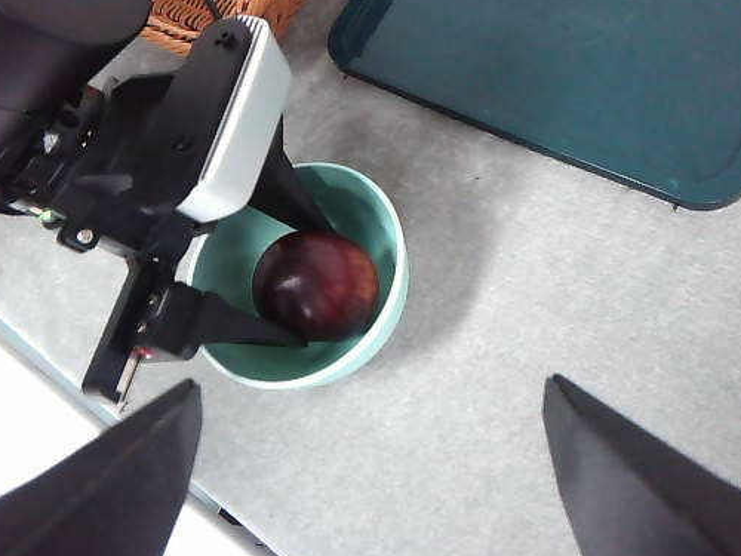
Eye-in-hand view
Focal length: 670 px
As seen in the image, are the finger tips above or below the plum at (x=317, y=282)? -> Below.
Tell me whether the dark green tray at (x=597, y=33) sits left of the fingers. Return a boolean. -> False
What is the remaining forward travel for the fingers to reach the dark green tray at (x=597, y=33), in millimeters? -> 296 millimeters.
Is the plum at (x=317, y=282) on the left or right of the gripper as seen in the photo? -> Left.
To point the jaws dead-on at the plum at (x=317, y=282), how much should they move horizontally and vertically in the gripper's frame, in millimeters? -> Left: 26 millimeters, then down: 60 millimeters.
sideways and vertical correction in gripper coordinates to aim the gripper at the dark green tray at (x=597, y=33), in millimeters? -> Right: 129 millimeters, then up: 43 millimeters.
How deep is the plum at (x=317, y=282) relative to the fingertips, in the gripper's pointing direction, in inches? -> 7.1 inches.
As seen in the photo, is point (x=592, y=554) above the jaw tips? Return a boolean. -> False.
